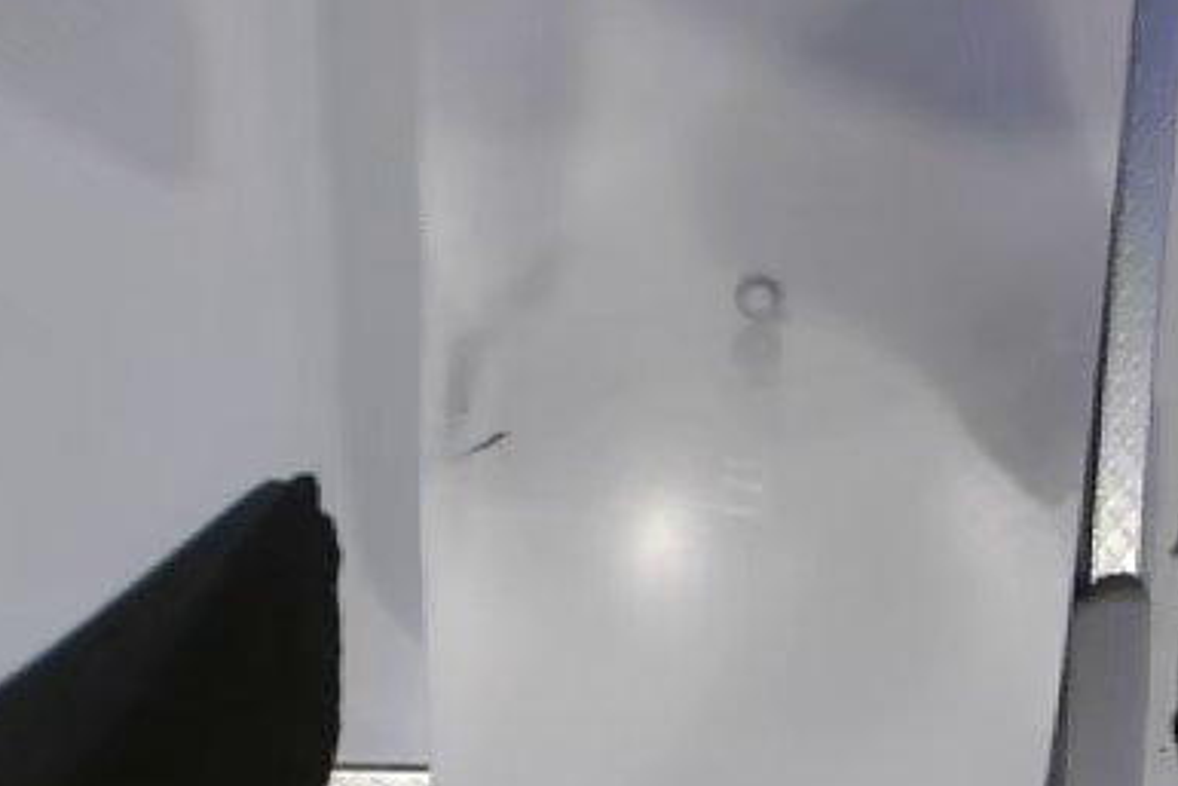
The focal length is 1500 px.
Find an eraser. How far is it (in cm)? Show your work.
Pixel: (778, 252)
Edge pixels: (427, 257), (1103, 278)
Span in the image = √((1103 − 427)² + (278 − 257)²) = 676 px
True span ≈ 5.9 cm
Depth = focal length × true span ÷ span in the image = 1500 × 5.9 ÷ 676 = 13.1 cm
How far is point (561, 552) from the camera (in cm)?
13.8
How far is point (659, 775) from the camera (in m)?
0.147
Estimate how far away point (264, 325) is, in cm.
17.1
